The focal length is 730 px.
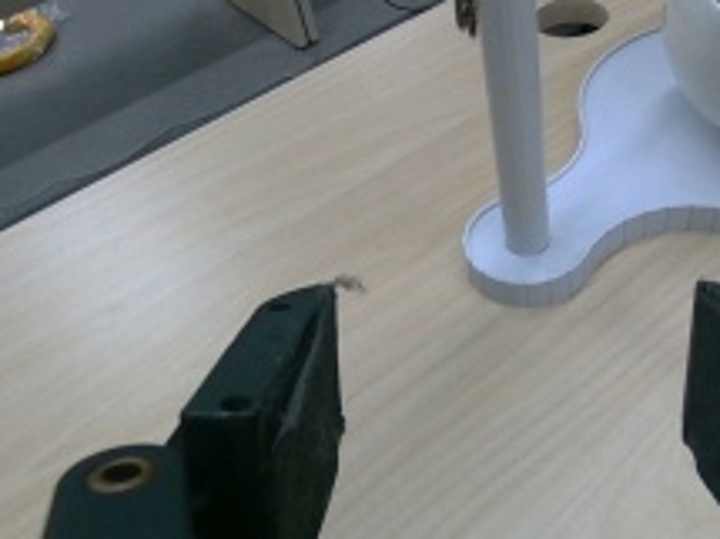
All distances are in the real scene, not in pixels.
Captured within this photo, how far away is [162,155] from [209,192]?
2.13 inches

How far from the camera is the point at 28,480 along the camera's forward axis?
0.31 meters

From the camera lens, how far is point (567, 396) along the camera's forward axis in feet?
0.91

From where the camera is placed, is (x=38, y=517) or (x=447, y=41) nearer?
(x=38, y=517)

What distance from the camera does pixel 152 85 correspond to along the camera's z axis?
157.3 centimetres

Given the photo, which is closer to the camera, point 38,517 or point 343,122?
point 38,517

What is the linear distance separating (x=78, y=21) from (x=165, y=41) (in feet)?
1.01

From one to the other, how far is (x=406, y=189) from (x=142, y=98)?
1.29m

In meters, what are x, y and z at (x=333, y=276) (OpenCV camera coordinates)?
(-0.012, 0.003, 0.352)

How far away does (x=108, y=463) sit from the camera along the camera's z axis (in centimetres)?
7.2

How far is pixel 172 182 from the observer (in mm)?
433

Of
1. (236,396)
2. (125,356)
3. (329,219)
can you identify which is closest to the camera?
(236,396)

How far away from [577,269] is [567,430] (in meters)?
0.07

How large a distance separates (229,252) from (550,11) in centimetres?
26.8

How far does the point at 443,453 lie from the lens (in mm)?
273

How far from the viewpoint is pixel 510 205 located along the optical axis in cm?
29.7

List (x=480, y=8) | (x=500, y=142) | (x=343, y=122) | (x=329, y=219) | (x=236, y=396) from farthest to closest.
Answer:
(x=343, y=122), (x=329, y=219), (x=500, y=142), (x=480, y=8), (x=236, y=396)

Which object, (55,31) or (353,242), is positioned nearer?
(353,242)

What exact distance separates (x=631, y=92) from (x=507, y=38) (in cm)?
16.6

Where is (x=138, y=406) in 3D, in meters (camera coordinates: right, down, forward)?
(-0.093, 0.059, 0.325)

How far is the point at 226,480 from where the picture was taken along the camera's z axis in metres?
0.07

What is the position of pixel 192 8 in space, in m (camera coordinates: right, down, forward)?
(-0.385, -0.613, 1.785)

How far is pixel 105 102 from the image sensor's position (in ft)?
5.15
